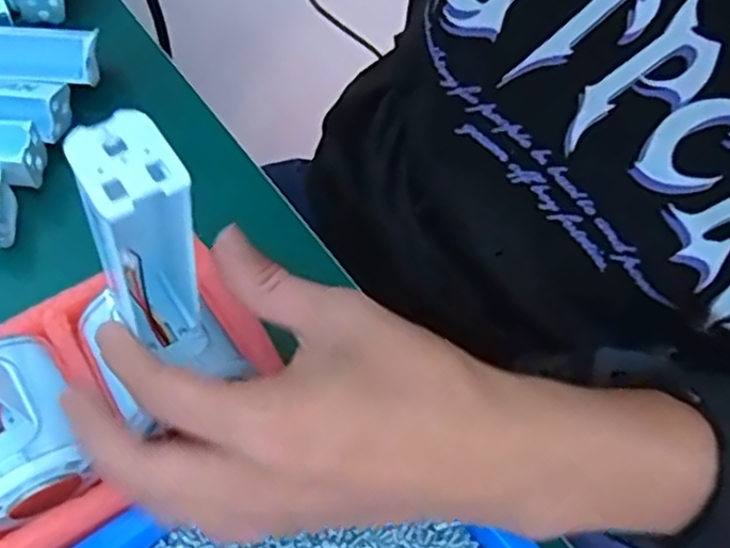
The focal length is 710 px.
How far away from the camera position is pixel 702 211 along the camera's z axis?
0.954 feet

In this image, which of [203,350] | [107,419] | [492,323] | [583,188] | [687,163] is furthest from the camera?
[492,323]

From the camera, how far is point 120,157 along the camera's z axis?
0.593 ft

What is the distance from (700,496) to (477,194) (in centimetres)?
16.6

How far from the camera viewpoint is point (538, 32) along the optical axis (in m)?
0.288

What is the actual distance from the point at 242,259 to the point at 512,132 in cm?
14.5

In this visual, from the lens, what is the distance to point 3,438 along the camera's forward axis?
230 millimetres

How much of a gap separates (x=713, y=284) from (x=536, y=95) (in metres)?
0.097

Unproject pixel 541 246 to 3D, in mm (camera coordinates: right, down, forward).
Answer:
(78, -12, 353)

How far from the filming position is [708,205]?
28.8cm

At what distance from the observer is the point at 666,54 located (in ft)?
0.880

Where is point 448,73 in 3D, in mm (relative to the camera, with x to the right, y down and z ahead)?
(33, -86, 319)

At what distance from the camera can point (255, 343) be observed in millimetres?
285

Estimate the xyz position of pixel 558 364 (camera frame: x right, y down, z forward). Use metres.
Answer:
(0.072, 0.035, 0.298)

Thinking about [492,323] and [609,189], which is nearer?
[609,189]

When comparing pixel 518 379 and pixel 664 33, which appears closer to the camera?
pixel 518 379

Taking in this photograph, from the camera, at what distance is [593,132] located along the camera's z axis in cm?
30.4

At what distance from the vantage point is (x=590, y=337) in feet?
1.176

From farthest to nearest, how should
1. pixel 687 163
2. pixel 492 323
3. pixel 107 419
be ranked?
pixel 492 323
pixel 687 163
pixel 107 419

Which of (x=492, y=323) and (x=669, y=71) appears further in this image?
(x=492, y=323)

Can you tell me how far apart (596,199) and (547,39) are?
0.232ft

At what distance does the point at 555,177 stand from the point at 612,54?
0.062 m
